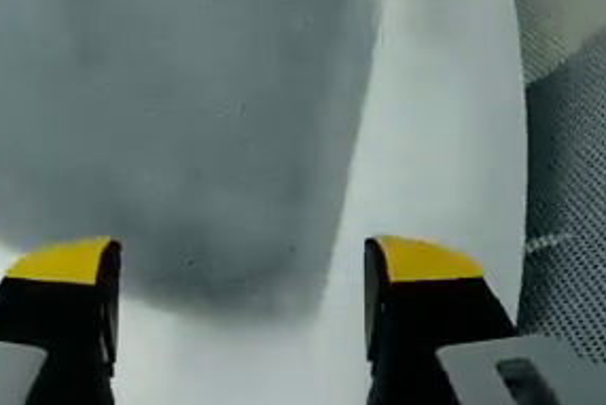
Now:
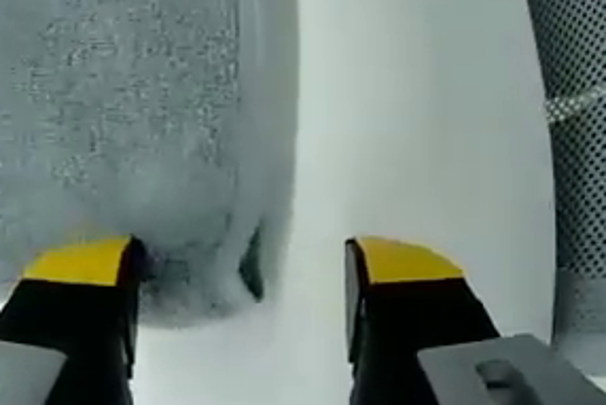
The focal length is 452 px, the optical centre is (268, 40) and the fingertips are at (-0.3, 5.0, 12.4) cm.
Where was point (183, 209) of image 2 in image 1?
[250, 227]
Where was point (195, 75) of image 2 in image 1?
[277, 124]
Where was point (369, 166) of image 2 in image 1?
[397, 226]
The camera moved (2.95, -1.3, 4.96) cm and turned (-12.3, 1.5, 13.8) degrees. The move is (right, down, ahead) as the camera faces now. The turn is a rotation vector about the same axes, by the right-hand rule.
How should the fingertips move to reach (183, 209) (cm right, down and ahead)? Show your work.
Same point in image 1: (250, 227)
Lens distortion: too large to triangulate
Depth ≈ 11.7 cm
Right of the camera ≈ -2.3 cm
Down from the camera ≈ 4.7 cm
Offset = (right, down, depth) − fingertips = (-2.3, 4.7, 11.7) − (-0.3, 5.0, 12.4) = (-2.0, -0.3, -0.7) cm
If I closed now, would that point be between the fingertips? maybe
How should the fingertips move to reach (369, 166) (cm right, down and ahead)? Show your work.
Same point in image 1: (397, 226)
Lens distortion: too large to triangulate
Depth ≈ 13.5 cm
Right of the camera ≈ 3.2 cm
Down from the camera ≈ 3.9 cm
Offset = (right, down, depth) − fingertips = (3.2, 3.9, 13.5) − (-0.3, 5.0, 12.4) = (3.5, -1.1, 1.1) cm
If I closed now, would that point be between the fingertips? maybe
